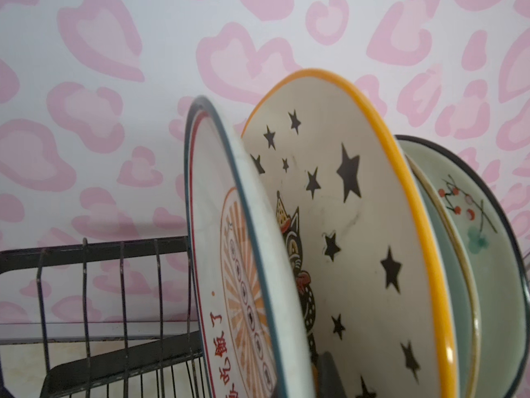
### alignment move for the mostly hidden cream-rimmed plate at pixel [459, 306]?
Right by 0.064m / up by 0.006m

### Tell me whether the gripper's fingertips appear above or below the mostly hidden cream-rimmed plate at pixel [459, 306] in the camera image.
Below

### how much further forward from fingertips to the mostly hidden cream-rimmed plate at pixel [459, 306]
Approximately 0.021m

